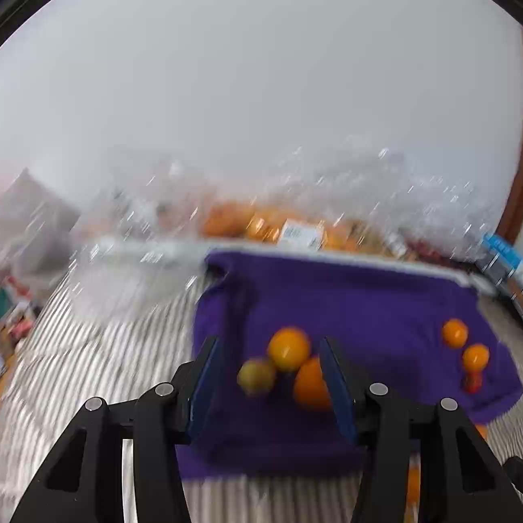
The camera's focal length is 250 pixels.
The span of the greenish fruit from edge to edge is 3 cm.
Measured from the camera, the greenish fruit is 17 cm away.
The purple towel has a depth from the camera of 28 cm.
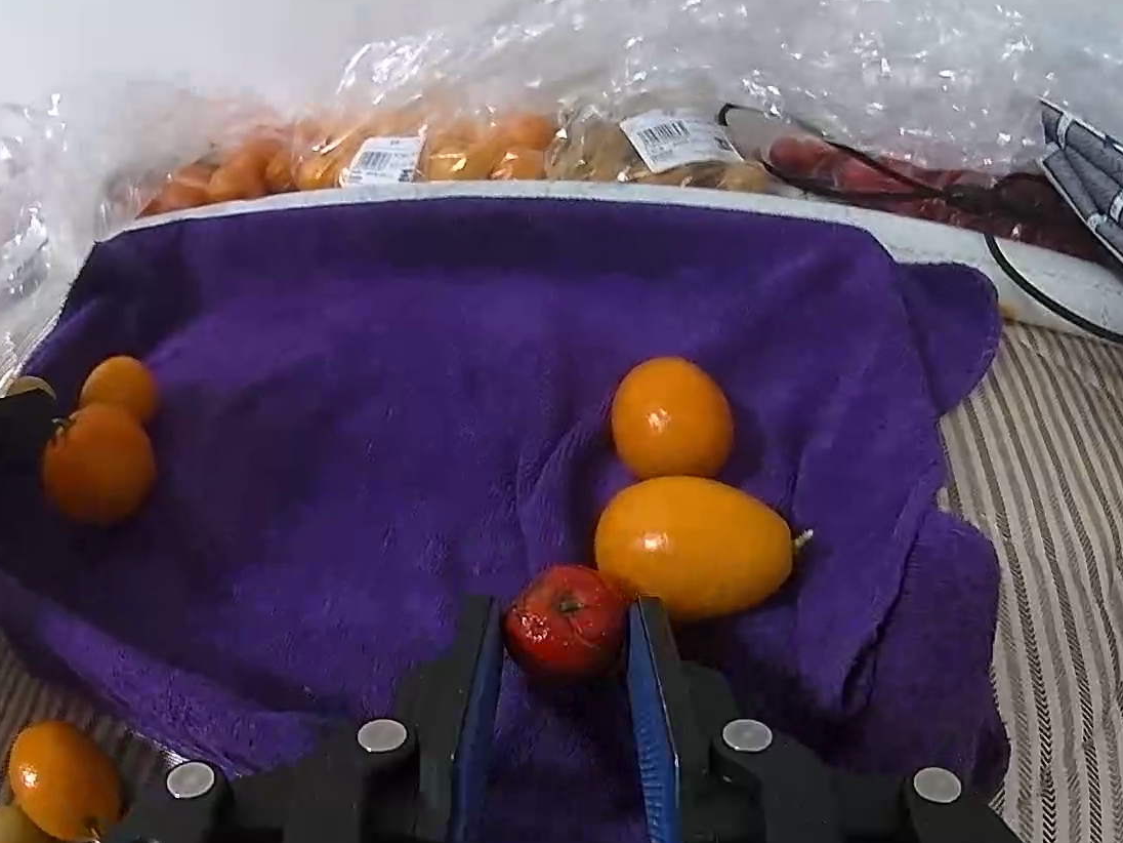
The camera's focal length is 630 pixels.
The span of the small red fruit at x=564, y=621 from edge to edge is 2 cm.
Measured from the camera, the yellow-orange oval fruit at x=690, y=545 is 12 cm away.
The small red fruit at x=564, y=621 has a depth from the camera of 11 cm.
